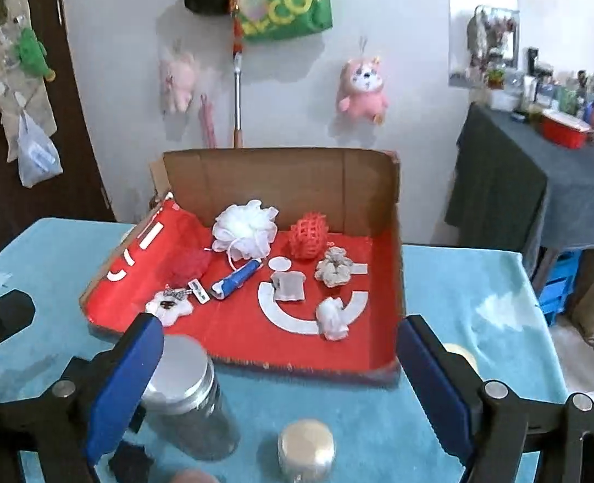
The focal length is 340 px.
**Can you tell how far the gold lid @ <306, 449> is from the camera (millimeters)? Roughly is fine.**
195 mm.

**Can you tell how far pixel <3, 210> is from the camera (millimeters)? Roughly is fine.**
1021 mm.

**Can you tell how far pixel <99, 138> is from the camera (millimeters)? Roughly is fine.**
1534 mm.

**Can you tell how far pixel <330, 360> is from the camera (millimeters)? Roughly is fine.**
335 mm.

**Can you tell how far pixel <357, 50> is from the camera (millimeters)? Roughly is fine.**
1094 mm.

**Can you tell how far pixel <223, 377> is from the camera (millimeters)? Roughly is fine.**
328 mm.

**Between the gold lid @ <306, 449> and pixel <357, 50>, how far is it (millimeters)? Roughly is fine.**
1246 mm.

